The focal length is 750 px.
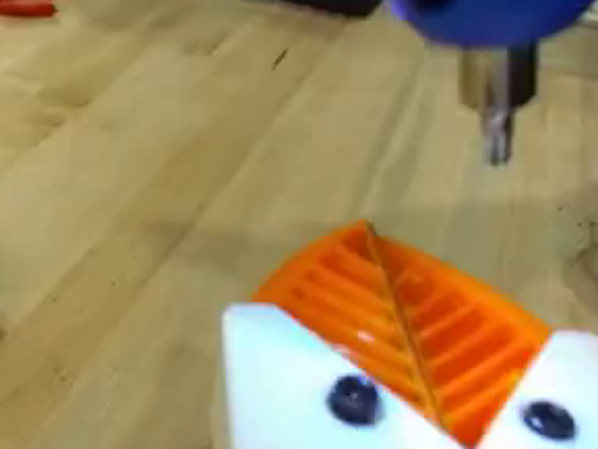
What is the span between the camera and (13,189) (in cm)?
47.0

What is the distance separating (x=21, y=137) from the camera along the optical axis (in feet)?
1.715

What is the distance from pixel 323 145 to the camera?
574 mm

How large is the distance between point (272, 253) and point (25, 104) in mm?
245

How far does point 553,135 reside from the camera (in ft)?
2.091

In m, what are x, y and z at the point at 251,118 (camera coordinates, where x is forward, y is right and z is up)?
(0.591, -0.038, 0.083)

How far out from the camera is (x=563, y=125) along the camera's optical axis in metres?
0.658

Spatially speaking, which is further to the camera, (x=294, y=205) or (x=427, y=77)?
(x=427, y=77)

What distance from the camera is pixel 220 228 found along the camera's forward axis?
0.470 metres

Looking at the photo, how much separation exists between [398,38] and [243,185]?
12.79 inches

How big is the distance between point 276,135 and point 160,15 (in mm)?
249

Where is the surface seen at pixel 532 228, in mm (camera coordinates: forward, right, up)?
(524, 151, -3)

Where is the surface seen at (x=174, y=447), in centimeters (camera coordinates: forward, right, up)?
(33.4, -5.6, -10.0)

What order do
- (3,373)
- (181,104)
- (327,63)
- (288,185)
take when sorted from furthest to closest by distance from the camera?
(327,63) → (181,104) → (288,185) → (3,373)

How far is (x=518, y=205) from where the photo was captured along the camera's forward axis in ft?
1.790

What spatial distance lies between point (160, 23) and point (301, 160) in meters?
0.263

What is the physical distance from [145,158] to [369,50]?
29.6cm

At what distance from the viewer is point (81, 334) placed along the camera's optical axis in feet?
1.244

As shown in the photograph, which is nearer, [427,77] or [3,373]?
[3,373]

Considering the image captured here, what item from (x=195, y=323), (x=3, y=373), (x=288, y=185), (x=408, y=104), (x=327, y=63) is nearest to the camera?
(x=3, y=373)

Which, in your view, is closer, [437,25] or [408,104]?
[437,25]

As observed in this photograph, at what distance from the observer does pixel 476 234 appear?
510 millimetres

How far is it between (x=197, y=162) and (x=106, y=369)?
0.204 m
